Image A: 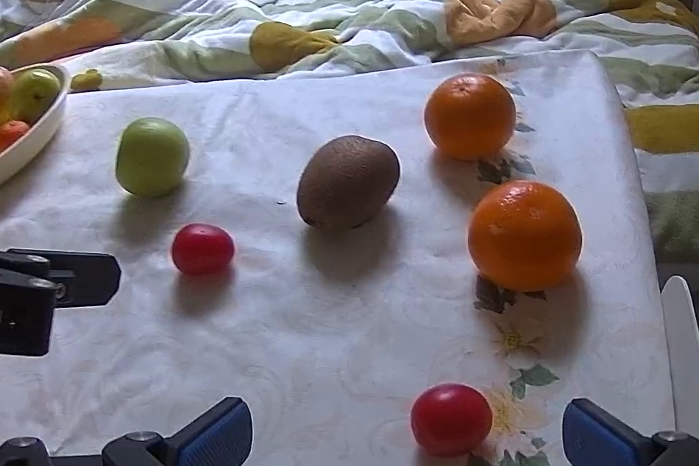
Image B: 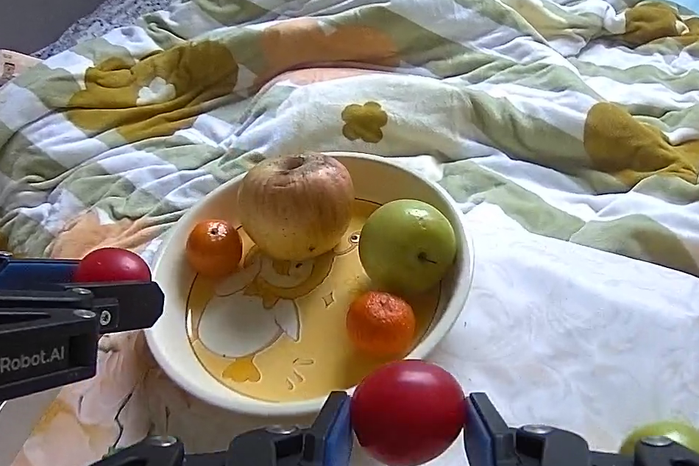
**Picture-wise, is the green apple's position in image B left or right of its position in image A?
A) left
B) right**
B) right

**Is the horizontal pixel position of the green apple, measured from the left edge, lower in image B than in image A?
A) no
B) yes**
A) no

